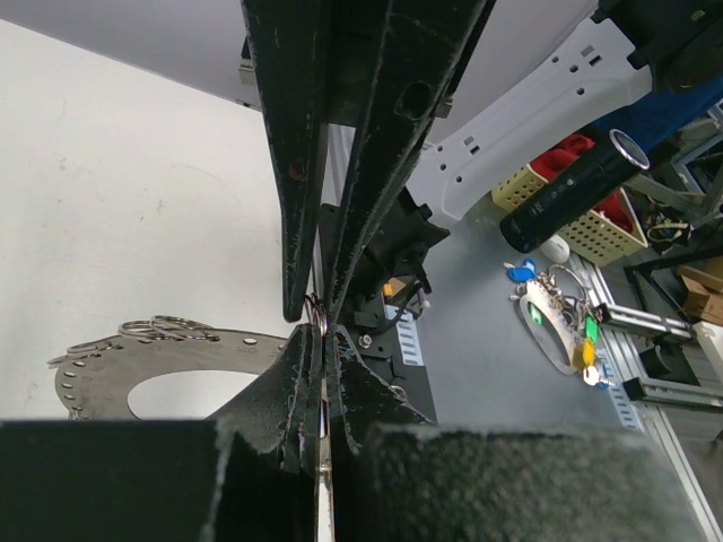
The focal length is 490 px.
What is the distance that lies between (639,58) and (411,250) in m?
0.229

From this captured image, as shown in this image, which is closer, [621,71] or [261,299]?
[621,71]

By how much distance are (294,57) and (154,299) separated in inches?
13.59

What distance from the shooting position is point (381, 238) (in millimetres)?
472

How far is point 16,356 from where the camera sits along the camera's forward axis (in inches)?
13.24

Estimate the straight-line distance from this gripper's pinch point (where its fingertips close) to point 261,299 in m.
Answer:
0.340

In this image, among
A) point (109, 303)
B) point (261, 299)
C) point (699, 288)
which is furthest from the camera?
point (699, 288)

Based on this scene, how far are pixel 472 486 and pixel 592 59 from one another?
16.52 inches

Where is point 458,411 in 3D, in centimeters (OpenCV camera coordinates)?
(10.3, 15.2, 53.6)

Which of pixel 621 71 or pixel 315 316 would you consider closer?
pixel 315 316

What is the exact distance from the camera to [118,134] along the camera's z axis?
491 millimetres

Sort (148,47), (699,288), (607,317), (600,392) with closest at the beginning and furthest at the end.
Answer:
(148,47) < (600,392) < (607,317) < (699,288)

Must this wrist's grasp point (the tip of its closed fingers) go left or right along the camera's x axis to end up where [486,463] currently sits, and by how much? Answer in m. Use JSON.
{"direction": "right", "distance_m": 0.020}

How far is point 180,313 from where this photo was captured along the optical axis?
42.3 cm

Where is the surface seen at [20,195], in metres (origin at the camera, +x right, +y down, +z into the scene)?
(-0.293, -0.065, 0.401)

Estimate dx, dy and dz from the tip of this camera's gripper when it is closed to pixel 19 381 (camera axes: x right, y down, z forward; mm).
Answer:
(-231, 59, 181)

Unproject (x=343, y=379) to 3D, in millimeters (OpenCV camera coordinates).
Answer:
(-4, 21, 97)

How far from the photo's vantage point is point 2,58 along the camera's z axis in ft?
1.528

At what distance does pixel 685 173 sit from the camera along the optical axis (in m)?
3.468

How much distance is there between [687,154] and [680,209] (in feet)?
1.188

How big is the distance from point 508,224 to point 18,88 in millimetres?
659

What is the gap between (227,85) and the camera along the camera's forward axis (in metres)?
0.636

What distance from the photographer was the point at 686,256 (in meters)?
3.082

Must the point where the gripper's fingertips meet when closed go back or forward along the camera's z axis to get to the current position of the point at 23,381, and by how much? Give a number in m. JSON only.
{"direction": "forward", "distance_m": 0.182}

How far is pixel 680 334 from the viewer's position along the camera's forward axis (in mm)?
884

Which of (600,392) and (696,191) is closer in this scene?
(600,392)

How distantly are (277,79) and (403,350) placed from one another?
441 mm
